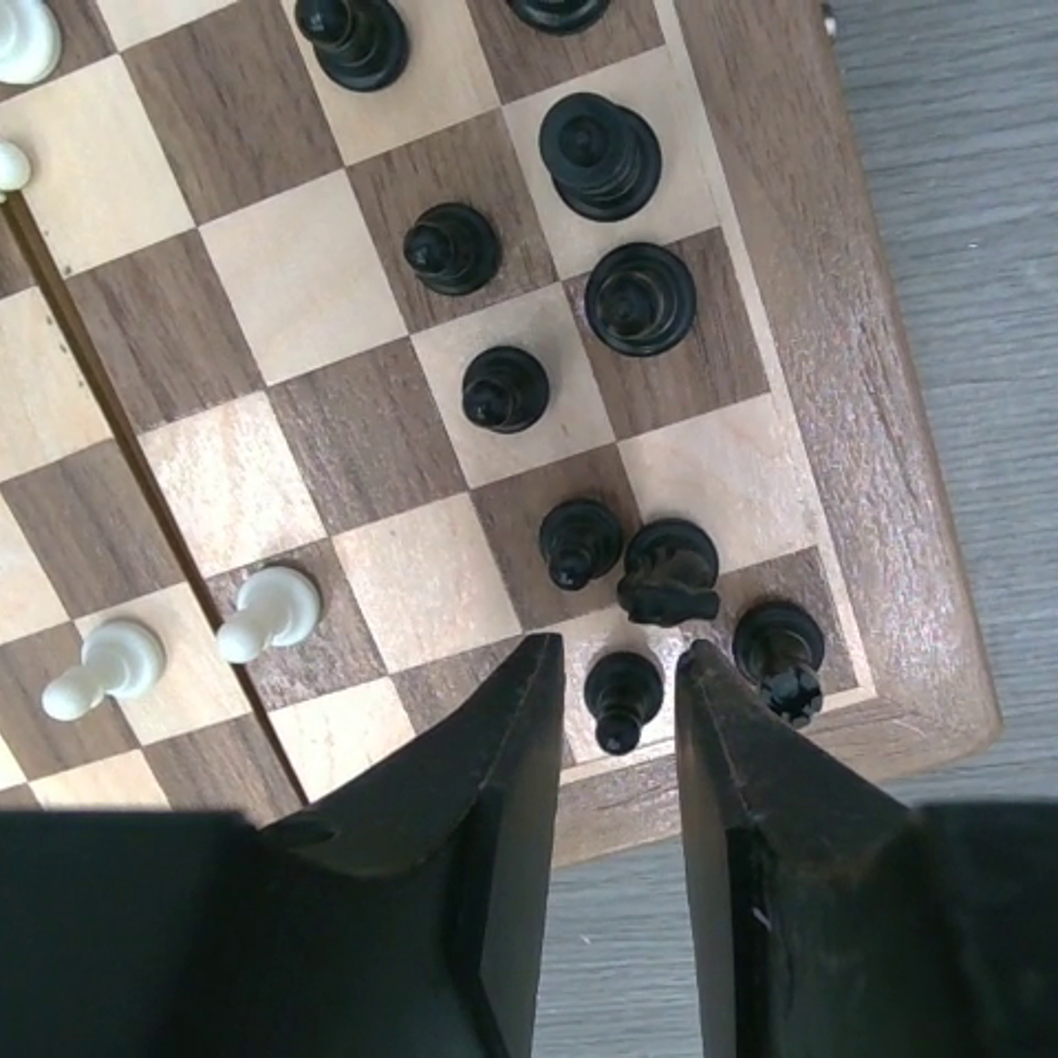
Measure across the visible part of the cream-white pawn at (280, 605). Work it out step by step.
Real span ≈ 2.0 cm
Opposite edges: (222, 628), (317, 592)
Apparent span = sqrt((317 - 222)^2 + (628 - 592)^2) = 102 px
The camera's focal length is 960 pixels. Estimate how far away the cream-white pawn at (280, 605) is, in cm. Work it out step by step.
Depth = focal length * real span / apparent span = 960 * 2.0 / 102 = 18.8 cm
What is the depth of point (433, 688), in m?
0.20
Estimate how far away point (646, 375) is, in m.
0.17
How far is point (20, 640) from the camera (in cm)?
19.8
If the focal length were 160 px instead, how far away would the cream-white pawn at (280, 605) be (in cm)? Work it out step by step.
Depth = focal length * real span / apparent span = 160 * 2.0 / 102 = 3.1 cm
